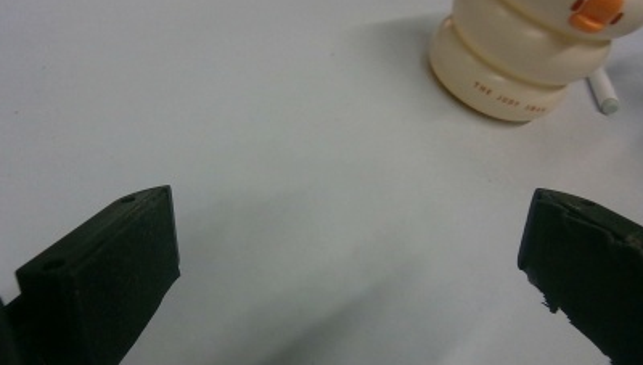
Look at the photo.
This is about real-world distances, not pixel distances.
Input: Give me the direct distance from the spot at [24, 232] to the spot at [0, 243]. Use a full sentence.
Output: distance from the spot at [24, 232] to the spot at [0, 243] is roughly 0.008 m
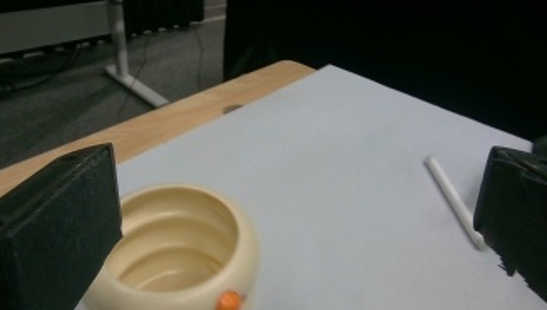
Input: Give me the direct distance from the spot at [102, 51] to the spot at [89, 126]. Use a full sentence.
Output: distance from the spot at [102, 51] to the spot at [89, 126] is roughly 0.759 m
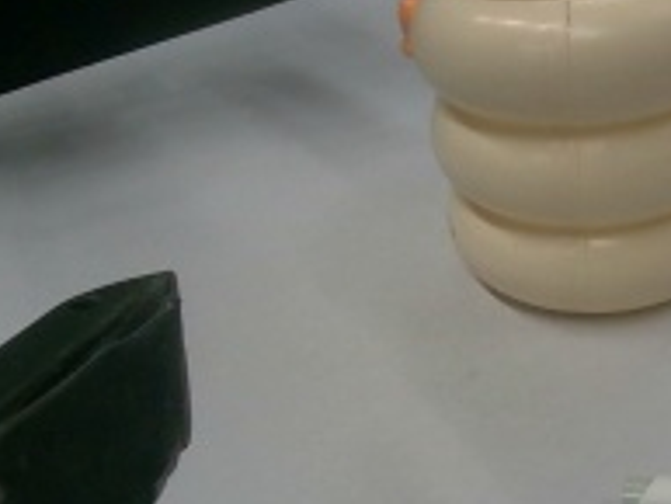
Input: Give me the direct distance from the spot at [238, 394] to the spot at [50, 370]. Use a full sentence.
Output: distance from the spot at [238, 394] to the spot at [50, 370] is roughly 0.178 m
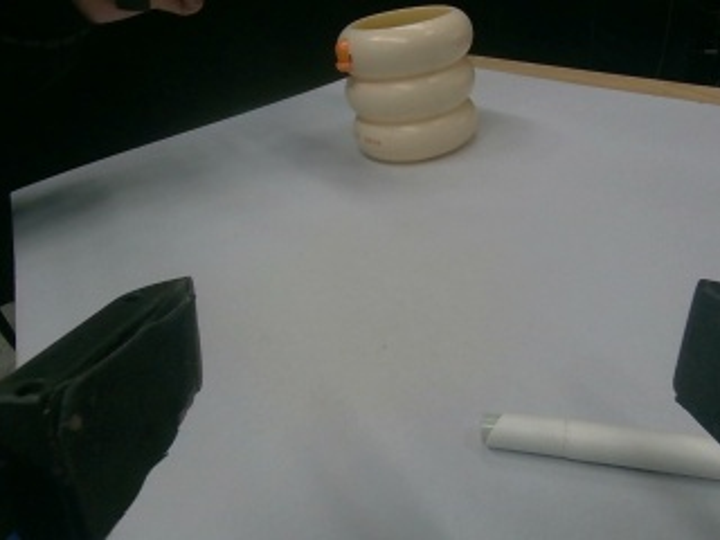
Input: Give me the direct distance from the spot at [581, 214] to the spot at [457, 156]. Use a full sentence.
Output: distance from the spot at [581, 214] to the spot at [457, 156] is roughly 0.125 m
